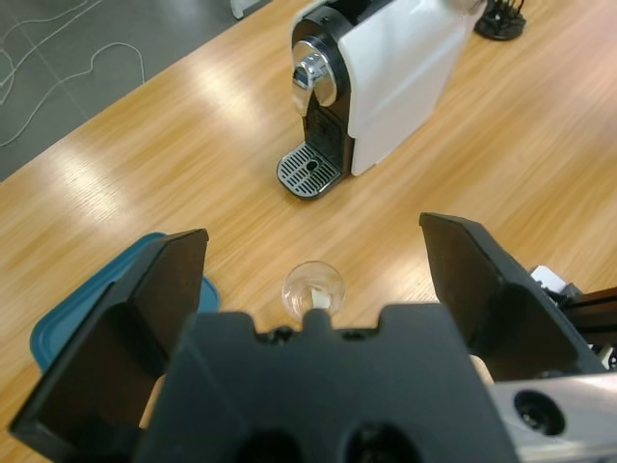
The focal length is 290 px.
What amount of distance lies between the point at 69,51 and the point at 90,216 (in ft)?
6.469

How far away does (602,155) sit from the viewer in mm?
450

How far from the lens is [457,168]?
0.453 m

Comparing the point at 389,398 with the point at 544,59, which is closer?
the point at 389,398

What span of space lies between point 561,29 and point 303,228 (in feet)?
2.145

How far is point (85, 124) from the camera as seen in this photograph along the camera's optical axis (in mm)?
508

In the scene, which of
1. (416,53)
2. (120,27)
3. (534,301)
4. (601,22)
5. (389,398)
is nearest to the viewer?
(389,398)

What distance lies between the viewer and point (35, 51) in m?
1.661

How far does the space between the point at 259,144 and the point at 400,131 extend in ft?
0.746

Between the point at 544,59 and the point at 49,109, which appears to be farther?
the point at 49,109

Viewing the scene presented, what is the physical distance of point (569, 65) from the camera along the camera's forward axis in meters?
0.510

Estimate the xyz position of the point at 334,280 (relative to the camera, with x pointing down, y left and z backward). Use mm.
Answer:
(43, -27, -405)

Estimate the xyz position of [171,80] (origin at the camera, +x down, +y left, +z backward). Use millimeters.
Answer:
(-316, 268, -532)

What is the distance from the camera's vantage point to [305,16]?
0.267 m

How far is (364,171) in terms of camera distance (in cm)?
45.8

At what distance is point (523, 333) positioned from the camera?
7.1 centimetres

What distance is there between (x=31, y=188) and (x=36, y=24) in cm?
231.0
